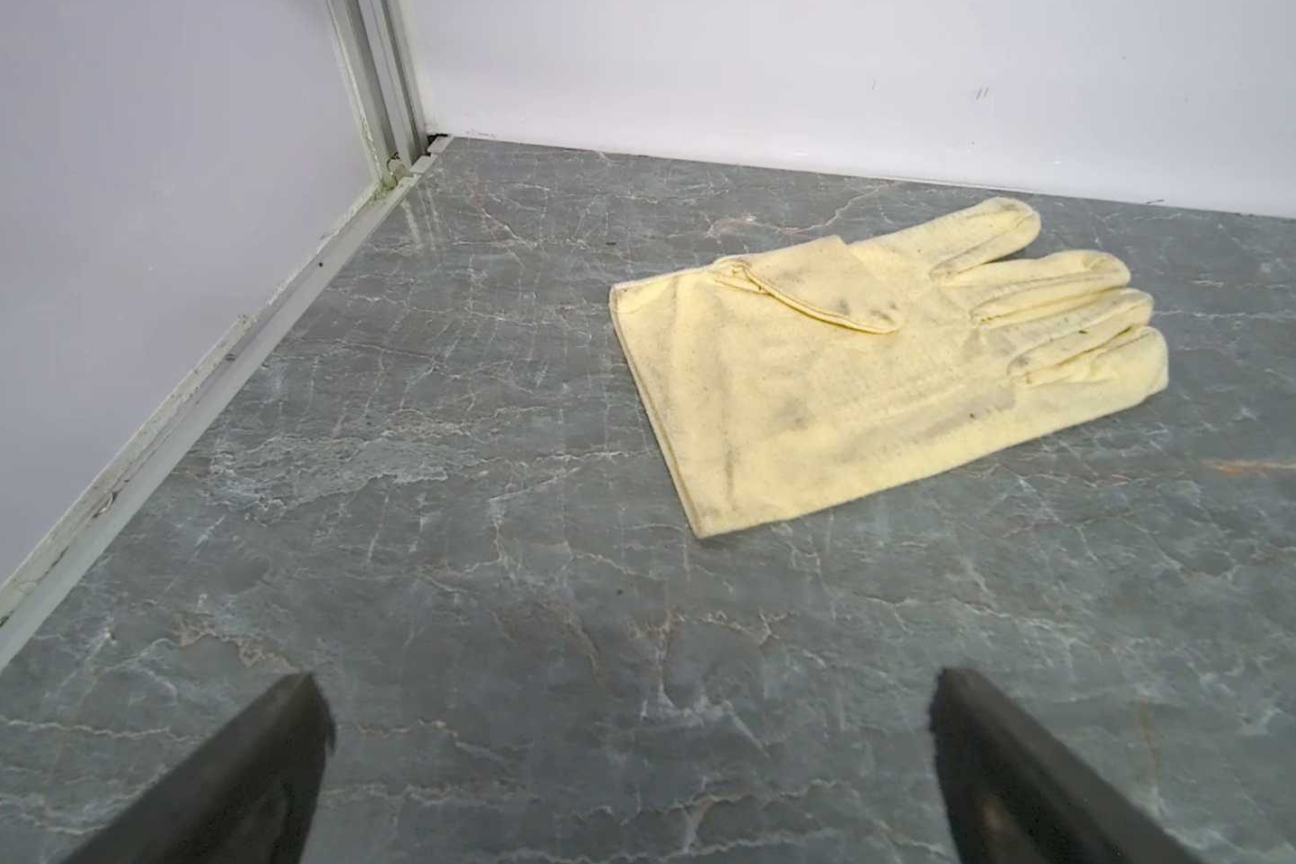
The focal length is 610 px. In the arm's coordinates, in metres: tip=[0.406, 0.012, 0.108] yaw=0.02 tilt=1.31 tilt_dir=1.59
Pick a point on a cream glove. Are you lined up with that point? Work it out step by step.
Cream glove: at (883, 364)
Spot straight below the gripper: (615, 861)
Gap right in the picture ≈ 0.120 m
Gap up in the picture ≈ 0.164 m
Picture right, in the arm's axes = (cos(yaw), sin(yaw)) = (cos(0.02), sin(0.02)) = (1.000, 0.020)
Picture up, in the arm's axes = (-sin(yaw), cos(yaw)) = (-0.020, 1.000)
Move = gap right × picture right + gap up × picture up = 0.120 × (1.000, 0.020) + 0.164 × (-0.020, 1.000) = (0.117, 0.166) m
Target = tip + move = (0.406, 0.012) + (0.117, 0.166) = (0.523, 0.178) m
Distance to move = √(0.117² + 0.166²) = 0.203 m
Lined up (within 0.02 m)? 0.203 ≥ 0.02, so no
